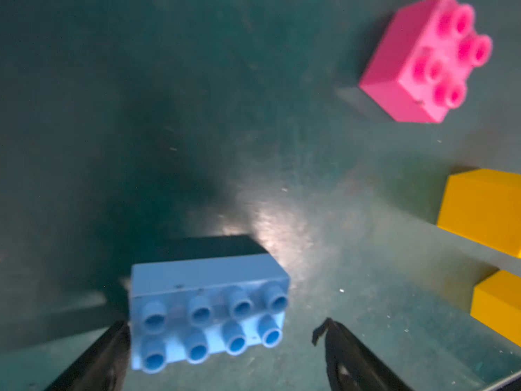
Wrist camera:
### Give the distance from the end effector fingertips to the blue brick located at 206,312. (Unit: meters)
0.018 m.

